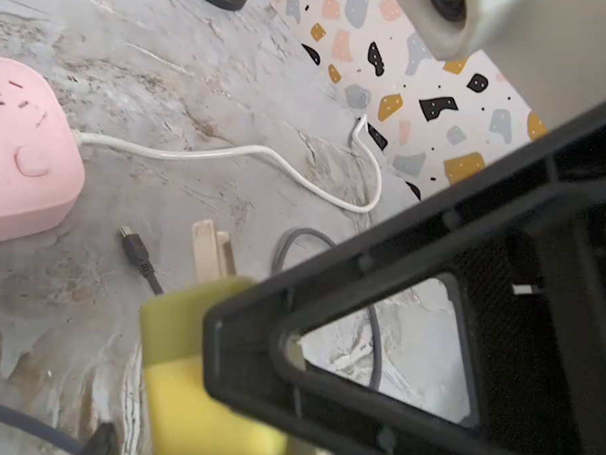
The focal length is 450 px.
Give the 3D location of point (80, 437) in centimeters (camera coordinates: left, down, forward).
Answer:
(10.3, 9.0, 20.2)

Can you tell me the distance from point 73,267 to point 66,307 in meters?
0.022

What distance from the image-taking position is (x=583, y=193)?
0.071 meters

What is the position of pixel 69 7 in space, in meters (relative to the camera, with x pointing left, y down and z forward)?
(0.189, -0.166, 0.327)

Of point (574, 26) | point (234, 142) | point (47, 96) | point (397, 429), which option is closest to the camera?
point (397, 429)

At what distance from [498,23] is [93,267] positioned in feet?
0.717

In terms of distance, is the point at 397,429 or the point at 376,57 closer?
the point at 397,429

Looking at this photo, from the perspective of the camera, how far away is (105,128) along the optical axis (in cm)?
29.5

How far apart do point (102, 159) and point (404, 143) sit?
45.0 centimetres

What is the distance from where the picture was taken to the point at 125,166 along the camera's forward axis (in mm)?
292

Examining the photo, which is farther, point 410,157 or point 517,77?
point 410,157

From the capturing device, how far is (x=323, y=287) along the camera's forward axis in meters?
0.080

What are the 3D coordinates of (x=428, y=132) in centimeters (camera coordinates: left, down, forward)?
(-15.6, -11.8, 62.0)

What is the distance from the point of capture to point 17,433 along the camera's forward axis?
0.184 meters

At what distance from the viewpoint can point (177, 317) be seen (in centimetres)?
8.8

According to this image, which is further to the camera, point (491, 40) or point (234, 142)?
point (234, 142)

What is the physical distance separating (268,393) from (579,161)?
58 mm

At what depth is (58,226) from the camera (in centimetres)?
23.9

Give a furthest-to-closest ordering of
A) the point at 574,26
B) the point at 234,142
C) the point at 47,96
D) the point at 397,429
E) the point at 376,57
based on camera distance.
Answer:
the point at 376,57
the point at 234,142
the point at 47,96
the point at 574,26
the point at 397,429

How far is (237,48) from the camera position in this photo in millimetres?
476

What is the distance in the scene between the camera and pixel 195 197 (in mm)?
325

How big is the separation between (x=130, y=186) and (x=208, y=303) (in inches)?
8.84
